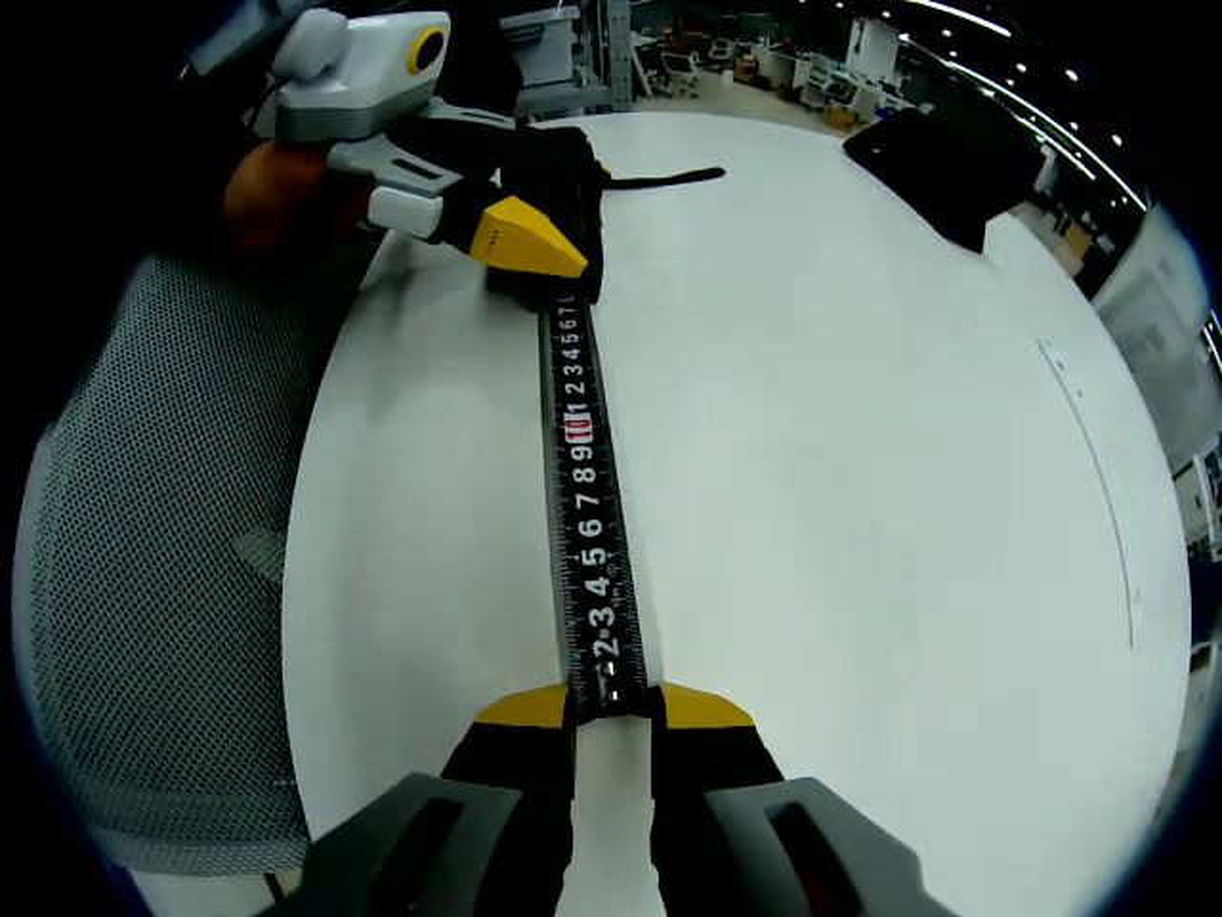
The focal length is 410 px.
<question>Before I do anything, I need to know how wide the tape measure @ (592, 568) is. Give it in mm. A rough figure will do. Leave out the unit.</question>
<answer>23</answer>
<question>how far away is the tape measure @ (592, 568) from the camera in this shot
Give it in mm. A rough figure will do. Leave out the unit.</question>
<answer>123</answer>
